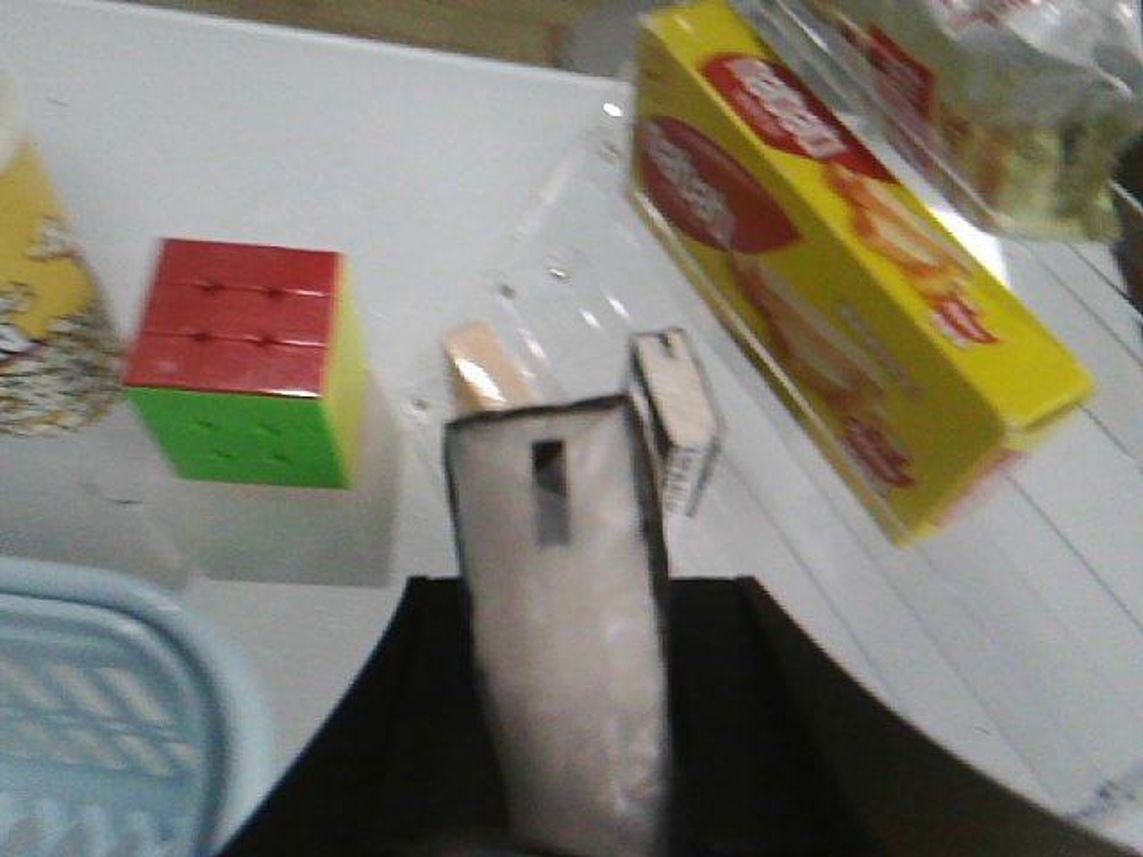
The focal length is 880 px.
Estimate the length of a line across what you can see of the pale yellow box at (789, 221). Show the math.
Physical size: about 20.6 cm
Edges: (640, 47), (1001, 469)
Apparent size = sqrt((1001 - 640)^2 + (469 - 47)^2) = 555 px
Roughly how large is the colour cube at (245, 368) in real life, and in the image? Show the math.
Physical size: about 12.4 cm
Edges: (236, 482), (255, 245)
Apparent size = sqrt((255 - 236)^2 + (482 - 245)^2) = 238 px
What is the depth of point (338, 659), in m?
0.432
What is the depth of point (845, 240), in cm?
29.0
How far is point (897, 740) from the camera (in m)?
0.083
